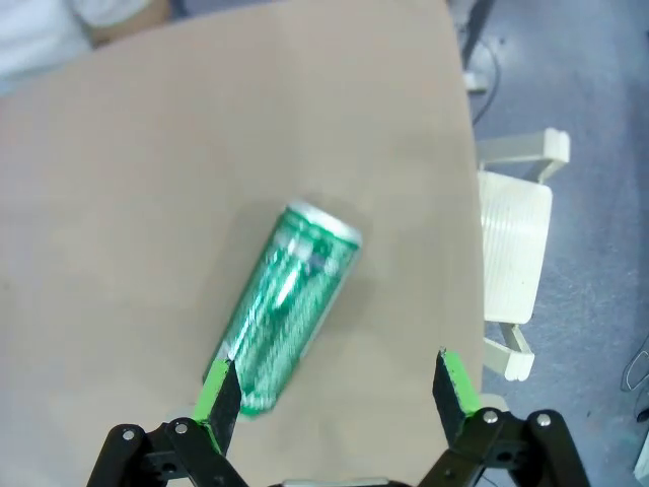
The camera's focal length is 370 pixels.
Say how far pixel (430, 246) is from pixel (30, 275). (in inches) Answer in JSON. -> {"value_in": 13.5}
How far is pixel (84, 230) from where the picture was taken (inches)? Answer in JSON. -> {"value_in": 10.1}
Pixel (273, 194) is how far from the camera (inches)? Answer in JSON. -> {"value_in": 10.0}
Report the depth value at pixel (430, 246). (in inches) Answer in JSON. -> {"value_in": 10.1}
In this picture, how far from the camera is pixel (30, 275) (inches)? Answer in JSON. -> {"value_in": 10.3}
